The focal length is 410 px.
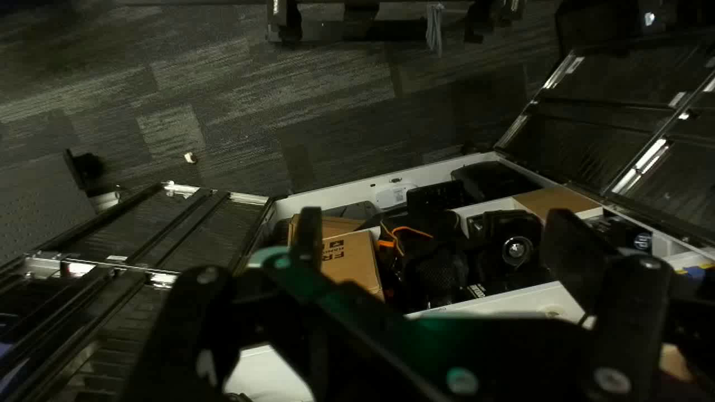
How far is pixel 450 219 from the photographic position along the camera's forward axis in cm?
99.2

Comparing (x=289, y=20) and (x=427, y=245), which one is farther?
(x=427, y=245)

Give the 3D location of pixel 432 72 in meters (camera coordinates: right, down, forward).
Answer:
(0.280, -0.494, 1.554)

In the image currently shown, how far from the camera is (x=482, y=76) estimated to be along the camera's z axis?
1558 millimetres

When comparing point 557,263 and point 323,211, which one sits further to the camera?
point 323,211

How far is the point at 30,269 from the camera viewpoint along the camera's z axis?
2.899 feet

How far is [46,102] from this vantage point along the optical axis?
5.215 feet

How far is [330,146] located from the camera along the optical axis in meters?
1.619

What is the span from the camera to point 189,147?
5.337ft

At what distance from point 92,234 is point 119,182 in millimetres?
679

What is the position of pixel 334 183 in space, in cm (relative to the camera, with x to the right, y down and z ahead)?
(-9.6, -7.7, 165.3)

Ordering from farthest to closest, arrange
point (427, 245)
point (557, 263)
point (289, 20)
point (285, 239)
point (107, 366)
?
point (285, 239) > point (427, 245) > point (107, 366) > point (289, 20) > point (557, 263)

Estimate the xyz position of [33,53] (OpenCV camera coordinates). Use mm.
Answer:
(-1225, -561, 1548)

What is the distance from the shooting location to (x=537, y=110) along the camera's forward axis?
1.388 metres

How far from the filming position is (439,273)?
820 mm

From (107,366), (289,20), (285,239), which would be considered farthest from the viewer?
(285,239)

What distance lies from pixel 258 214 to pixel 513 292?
871 millimetres

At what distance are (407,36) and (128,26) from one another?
3.378ft

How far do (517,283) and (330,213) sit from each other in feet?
2.603

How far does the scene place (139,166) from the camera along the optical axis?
5.396 ft

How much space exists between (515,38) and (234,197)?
1.191 meters

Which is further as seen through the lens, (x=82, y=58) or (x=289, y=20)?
(x=82, y=58)

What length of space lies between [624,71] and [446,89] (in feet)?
1.993
